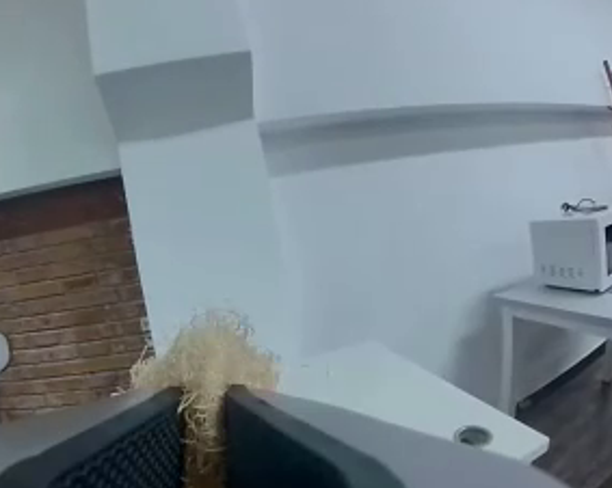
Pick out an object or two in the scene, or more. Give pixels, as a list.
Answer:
- scrubber (202, 372)

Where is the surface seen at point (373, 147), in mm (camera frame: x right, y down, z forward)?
(248, -340, 1185)

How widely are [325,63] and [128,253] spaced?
87.4 cm

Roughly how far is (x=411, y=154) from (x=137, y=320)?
1143 mm

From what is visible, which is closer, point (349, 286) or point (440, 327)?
point (349, 286)

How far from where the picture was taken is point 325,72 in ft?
3.173

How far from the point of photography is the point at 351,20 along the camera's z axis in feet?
3.296

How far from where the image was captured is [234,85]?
77.5 cm

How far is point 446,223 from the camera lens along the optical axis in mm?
1292

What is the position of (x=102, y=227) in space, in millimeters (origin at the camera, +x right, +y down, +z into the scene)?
(-639, -48, 905)

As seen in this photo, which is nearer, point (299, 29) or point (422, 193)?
point (299, 29)

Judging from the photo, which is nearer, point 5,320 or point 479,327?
point 5,320

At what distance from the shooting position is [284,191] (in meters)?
1.082

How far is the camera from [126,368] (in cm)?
94.0

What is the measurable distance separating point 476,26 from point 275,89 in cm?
95.2

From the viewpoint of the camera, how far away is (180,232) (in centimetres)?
81.7

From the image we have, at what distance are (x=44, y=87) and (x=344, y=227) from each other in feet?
3.550

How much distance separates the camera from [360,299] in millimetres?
1178
